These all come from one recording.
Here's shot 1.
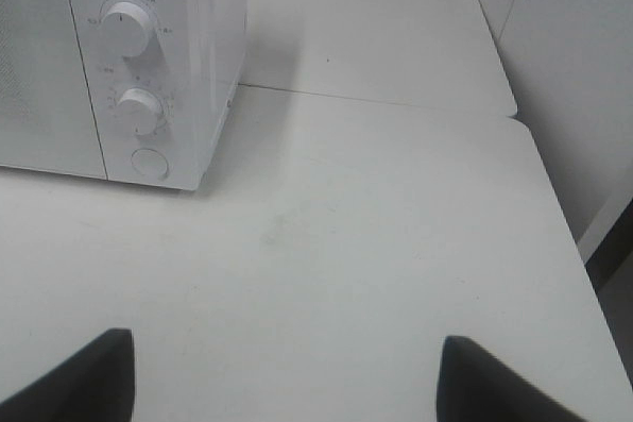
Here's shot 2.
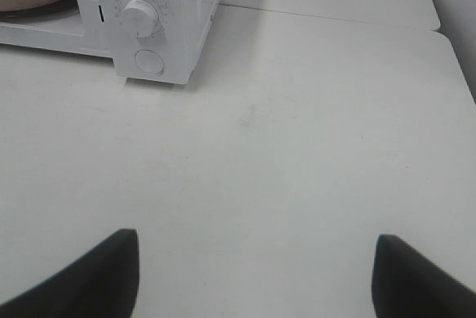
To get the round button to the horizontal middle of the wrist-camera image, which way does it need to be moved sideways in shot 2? right
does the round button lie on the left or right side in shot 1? left
